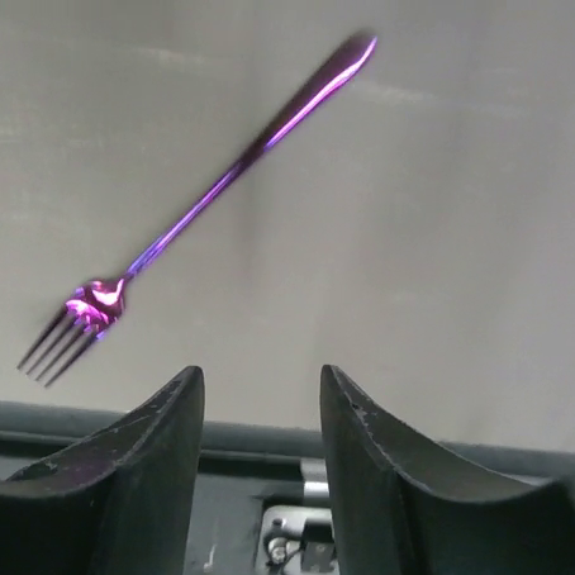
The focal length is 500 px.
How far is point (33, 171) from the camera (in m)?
0.216
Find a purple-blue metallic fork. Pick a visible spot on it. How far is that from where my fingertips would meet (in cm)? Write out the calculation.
Where the fingertips would meet: at (261, 375), depth ≈ 14.9 cm
Purple-blue metallic fork: at (203, 204), depth ≈ 22.4 cm
Ahead = object depth - fingertip depth = 22.4 - 14.9 = 7.5 cm
Right of the fingertips ≈ -2.8 cm
Down from the fingertips ≈ -6.7 cm
Straight-line distance = √(ahead² + right² + down²) = √(7.5² + (-2.8)² + (-6.7)²) = 10.4 cm
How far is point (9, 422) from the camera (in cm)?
28.4
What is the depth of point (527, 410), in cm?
28.1
